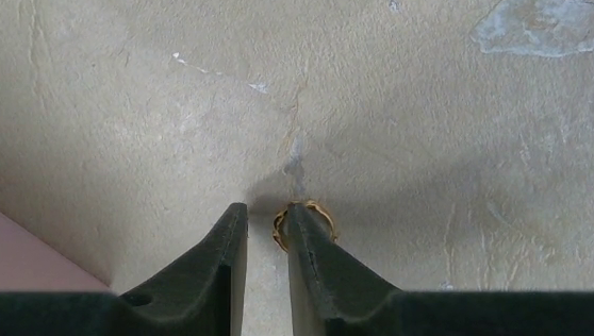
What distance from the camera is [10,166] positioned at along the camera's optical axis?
0.525 ft

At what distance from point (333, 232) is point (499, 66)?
2.79 inches

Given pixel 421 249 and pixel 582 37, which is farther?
pixel 421 249

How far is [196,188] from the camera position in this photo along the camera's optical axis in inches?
6.11

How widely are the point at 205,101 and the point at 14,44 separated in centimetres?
6.8

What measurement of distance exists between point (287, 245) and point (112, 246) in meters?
0.065

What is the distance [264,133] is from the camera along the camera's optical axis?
14.8 cm

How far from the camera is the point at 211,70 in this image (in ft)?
0.471

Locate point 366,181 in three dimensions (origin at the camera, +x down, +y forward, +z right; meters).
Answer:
(0.004, 0.149, 0.022)

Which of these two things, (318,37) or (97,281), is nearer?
(318,37)

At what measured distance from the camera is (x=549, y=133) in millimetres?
139

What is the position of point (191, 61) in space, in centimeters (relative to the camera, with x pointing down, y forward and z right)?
(-3.4, 14.3, -3.3)

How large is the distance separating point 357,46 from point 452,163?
4.6 cm

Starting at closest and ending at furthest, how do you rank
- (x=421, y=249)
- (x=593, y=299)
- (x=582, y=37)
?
(x=593, y=299)
(x=582, y=37)
(x=421, y=249)

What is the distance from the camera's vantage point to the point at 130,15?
0.141 meters

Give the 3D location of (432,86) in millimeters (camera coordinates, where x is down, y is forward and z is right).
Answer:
(-24, 139, 40)

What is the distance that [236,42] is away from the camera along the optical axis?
14.0cm

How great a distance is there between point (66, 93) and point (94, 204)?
4.0 centimetres

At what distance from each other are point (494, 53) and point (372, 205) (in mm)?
58

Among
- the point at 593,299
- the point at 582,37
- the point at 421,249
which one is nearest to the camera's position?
the point at 593,299

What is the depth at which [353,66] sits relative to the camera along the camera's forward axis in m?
0.139

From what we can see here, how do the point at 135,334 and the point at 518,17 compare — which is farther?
the point at 518,17

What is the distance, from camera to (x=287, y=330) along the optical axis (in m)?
0.167
